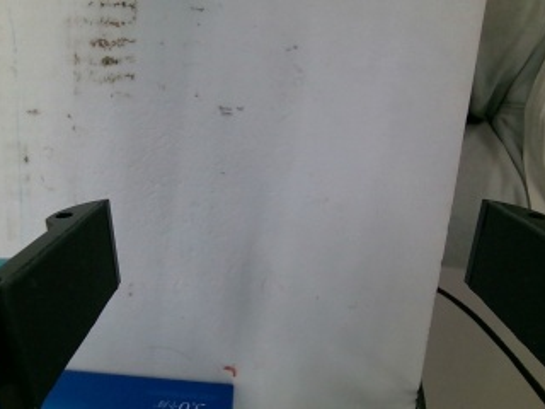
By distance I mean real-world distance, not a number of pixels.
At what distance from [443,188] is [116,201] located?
0.226 metres

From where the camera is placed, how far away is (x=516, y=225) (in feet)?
0.277

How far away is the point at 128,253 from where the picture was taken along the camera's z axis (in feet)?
0.837

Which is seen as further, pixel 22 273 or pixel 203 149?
pixel 203 149

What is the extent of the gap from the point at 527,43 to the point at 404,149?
22.5 centimetres

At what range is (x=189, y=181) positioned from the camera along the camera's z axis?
0.819 feet

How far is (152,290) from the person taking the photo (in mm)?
261

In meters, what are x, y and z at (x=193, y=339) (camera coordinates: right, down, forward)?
(-0.058, 0.099, 0.269)

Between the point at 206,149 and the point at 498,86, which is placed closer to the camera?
the point at 206,149

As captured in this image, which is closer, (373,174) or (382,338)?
(373,174)

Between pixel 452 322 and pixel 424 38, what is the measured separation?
300mm

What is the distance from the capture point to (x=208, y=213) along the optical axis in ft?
0.834

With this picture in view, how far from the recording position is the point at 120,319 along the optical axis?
0.861 ft

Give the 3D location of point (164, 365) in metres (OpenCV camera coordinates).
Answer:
(-0.081, 0.120, 0.271)

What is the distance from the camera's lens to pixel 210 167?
24.9cm

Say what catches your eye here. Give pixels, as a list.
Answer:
- blue box (103,397)

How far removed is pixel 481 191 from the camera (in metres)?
0.383

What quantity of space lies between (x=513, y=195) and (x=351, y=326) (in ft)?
0.753
